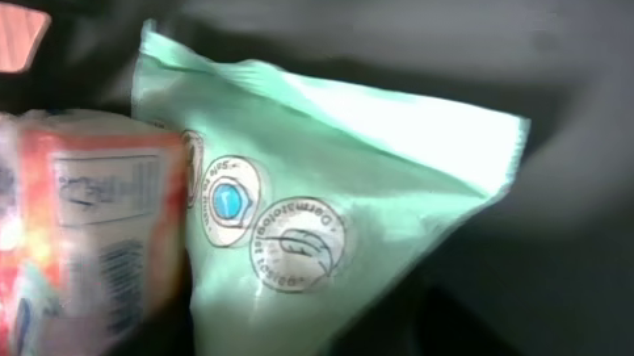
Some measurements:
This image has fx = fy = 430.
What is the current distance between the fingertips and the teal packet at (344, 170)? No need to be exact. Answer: The teal packet at (344, 170) is 4 centimetres away.
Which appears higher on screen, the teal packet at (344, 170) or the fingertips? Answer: In the photo, the teal packet at (344, 170) appears higher than the fingertips.
